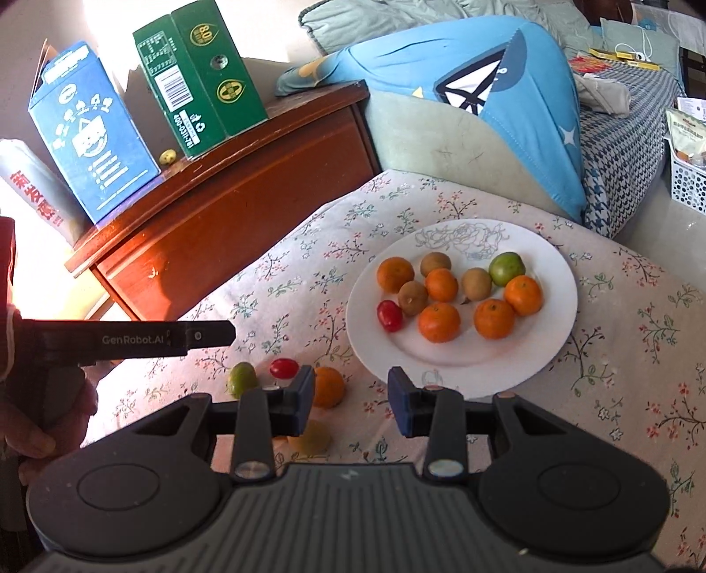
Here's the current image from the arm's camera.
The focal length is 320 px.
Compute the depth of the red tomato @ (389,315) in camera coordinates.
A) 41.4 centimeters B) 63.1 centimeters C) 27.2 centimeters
C) 27.2 centimeters

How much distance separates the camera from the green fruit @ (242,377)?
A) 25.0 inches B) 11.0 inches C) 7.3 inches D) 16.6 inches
B) 11.0 inches

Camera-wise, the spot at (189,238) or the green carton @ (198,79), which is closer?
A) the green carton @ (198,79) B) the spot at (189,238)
A) the green carton @ (198,79)

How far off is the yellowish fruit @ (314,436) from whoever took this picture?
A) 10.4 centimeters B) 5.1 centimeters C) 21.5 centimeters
C) 21.5 centimeters

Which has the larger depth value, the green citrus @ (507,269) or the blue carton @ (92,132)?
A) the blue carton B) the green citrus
A) the blue carton

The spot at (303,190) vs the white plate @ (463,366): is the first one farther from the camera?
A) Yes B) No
A) Yes

